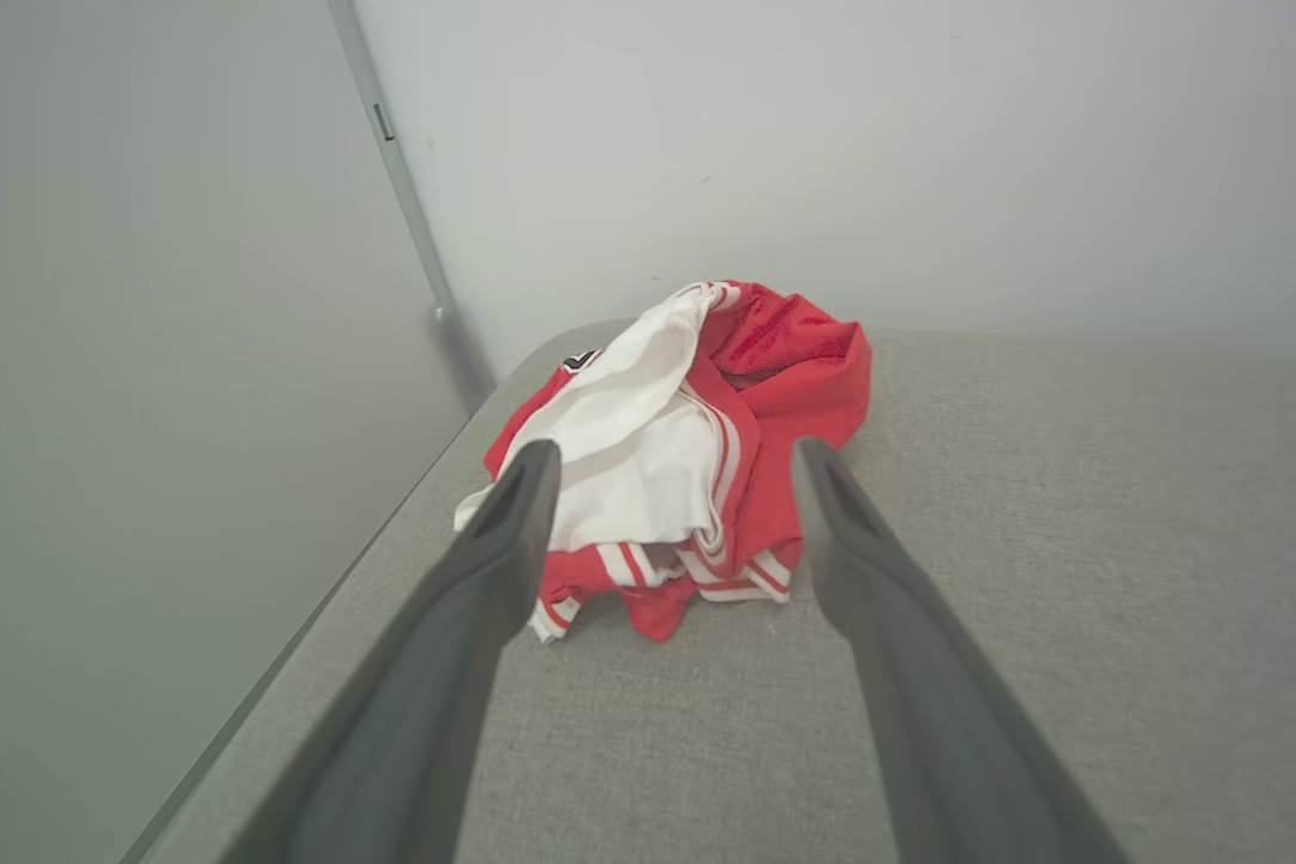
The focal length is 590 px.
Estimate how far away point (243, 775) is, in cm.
22.0
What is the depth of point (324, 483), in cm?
59.3
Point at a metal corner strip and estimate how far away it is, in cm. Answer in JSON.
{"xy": [413, 203], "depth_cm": 67.0}
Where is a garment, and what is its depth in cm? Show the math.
Pixel: (664, 468)
Opposite edges: (649, 310), (735, 601)
Apparent span = sqrt((735 - 649)^2 + (601 - 310)^2) = 303 px
Actual span ≈ 12.9 cm
Distance = focal length * actual span / apparent span = 590 * 12.9 / 303 = 25.1 cm
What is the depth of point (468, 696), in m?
0.067
